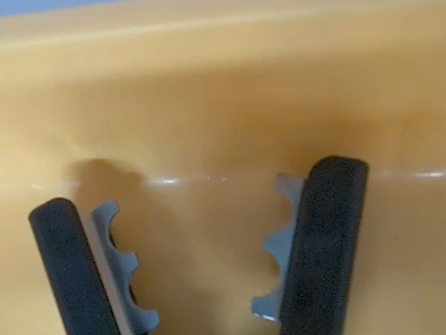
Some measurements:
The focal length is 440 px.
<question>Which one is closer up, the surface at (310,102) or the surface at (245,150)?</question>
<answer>The surface at (310,102)</answer>
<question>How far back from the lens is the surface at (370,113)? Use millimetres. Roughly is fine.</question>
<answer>120 mm</answer>
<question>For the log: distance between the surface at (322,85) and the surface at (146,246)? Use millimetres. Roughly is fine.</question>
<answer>81 mm</answer>
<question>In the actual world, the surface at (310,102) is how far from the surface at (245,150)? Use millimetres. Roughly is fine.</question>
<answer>31 mm</answer>
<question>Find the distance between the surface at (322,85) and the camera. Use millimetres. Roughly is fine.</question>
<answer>109 mm</answer>
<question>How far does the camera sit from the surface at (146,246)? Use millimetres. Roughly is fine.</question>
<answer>154 mm</answer>
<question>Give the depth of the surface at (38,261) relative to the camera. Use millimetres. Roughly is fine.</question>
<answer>159 mm</answer>
